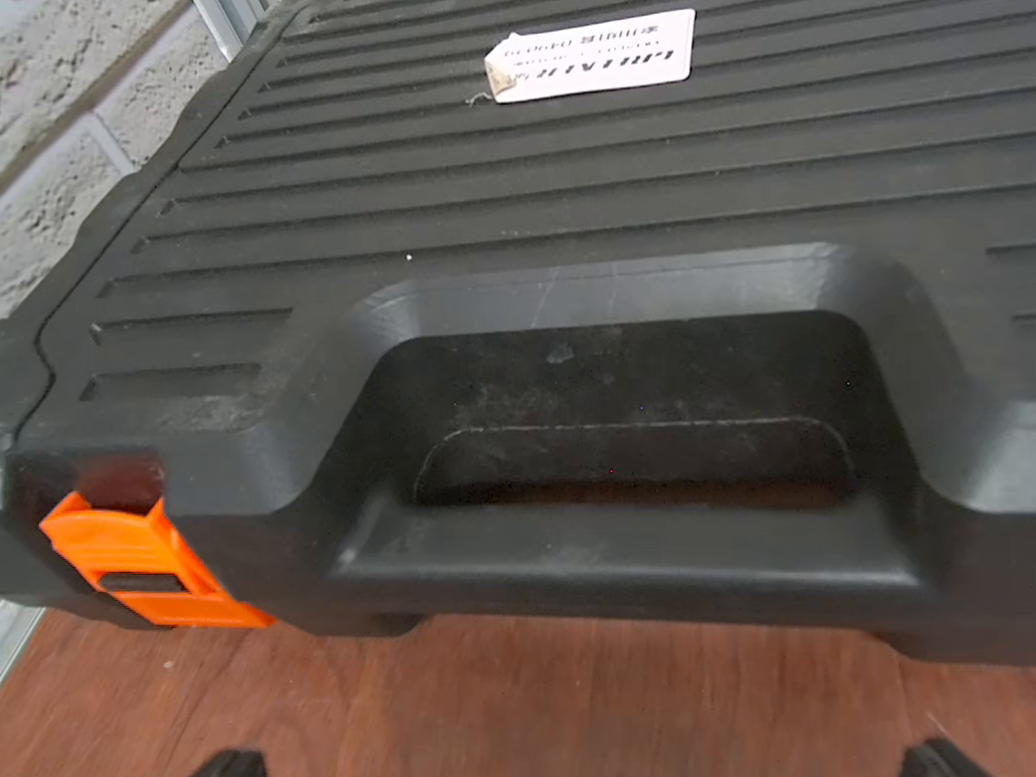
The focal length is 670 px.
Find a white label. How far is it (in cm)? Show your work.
Location: (632, 52)
Endpoints: (487, 72), (692, 43)
Size in the image = √((692 − 487)² + (72 − 43)²) = 207 px
True size ≈ 6.4 cm
Depth = focal length × true size / size in the image = 670 × 6.4 / 207 = 20.7 cm
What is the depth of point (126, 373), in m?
0.161
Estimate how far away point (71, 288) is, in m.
0.190
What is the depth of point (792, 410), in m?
0.149
